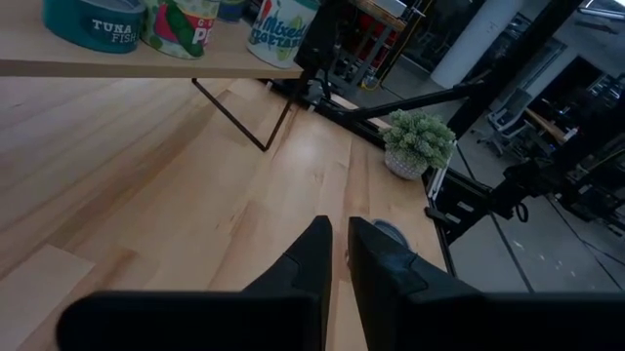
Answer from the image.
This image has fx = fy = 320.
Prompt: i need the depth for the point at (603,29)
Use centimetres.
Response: 401.8 centimetres.

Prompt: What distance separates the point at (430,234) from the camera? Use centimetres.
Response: 57.8 centimetres.

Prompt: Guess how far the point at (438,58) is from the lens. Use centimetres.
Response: 461.5 centimetres.

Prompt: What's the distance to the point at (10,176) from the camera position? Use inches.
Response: 11.2 inches.

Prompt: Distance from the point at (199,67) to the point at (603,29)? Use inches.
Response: 221.2 inches.

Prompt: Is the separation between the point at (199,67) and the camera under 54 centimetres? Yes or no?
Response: Yes.

